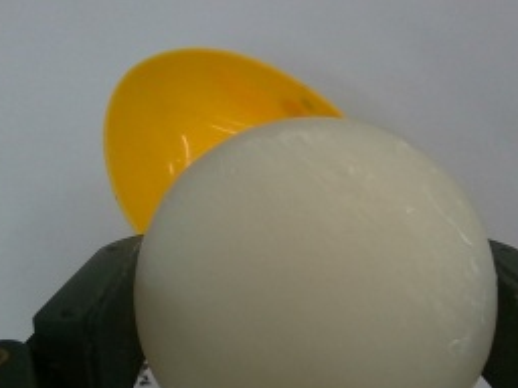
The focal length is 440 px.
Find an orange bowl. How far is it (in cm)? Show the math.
Location: (175, 130)
Edge pixels: (108, 167), (275, 68)
Apparent size = √((275 − 108)² + (167 − 68)²) = 194 px
Real size ≈ 6.8 cm
Depth = focal length × real size ÷ apparent size = 440 × 6.8 ÷ 194 = 15.4 cm
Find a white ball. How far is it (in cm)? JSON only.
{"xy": [316, 302], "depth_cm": 7.5}
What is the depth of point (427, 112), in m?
0.193
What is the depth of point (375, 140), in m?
0.079
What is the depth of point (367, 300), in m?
0.074
